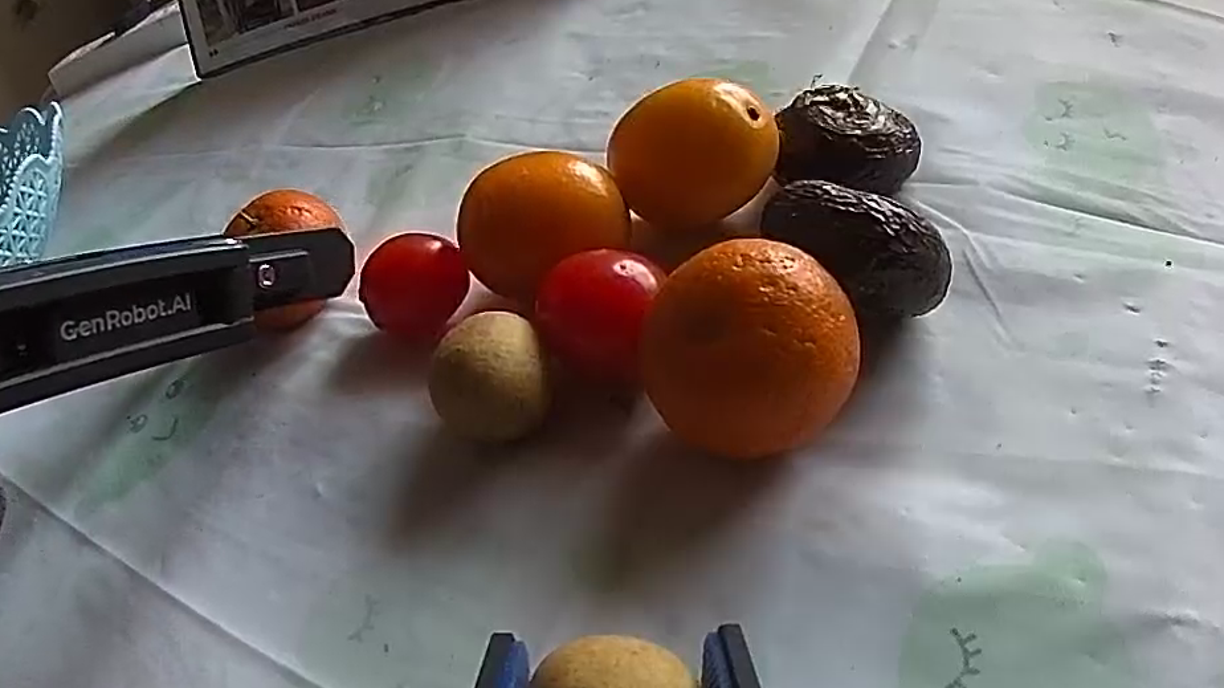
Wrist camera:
estimated depth of the big orange fruit @ [751, 337]: 0.133 m
distance the dark avocado @ [884, 253] to the big orange fruit @ [751, 337]: 0.034 m
the big orange fruit @ [751, 337] - width: 0.038 m
distance from camera to the dark avocado @ [884, 253]: 0.143 m
